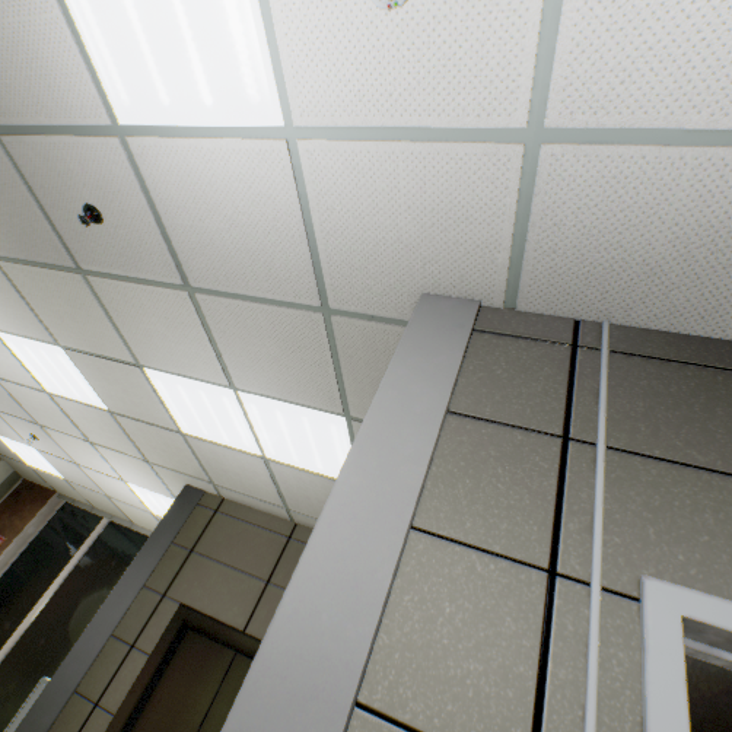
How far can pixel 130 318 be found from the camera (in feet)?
11.6

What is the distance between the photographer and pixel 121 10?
6.08 feet

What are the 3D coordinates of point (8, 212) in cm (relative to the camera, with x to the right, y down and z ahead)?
(-251, -108, 313)

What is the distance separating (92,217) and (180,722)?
4392mm

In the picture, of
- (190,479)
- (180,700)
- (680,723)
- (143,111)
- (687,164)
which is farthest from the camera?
(190,479)

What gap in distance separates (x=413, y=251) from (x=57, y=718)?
5.26 meters

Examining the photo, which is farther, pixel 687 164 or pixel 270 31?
pixel 270 31

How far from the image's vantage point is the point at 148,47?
1.93m

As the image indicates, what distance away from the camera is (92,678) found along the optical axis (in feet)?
14.6

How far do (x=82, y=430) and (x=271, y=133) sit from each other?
17.6 ft

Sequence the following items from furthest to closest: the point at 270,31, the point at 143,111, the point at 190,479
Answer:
the point at 190,479 → the point at 143,111 → the point at 270,31

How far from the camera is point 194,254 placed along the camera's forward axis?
9.04 feet

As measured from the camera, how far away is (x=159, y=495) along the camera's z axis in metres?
6.62

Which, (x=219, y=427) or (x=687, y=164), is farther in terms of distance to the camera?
(x=219, y=427)

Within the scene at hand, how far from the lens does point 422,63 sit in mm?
1630

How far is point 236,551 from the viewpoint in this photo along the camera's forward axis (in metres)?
5.19

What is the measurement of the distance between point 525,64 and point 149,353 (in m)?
3.39

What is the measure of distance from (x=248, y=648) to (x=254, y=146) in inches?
175

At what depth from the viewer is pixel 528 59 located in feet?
4.99

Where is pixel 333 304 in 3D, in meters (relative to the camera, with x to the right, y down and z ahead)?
(-0.19, -0.36, 2.64)

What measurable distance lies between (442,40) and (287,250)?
1235 millimetres

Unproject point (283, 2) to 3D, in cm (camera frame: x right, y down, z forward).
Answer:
(-30, -132, 163)

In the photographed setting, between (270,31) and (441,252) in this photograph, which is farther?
(441,252)
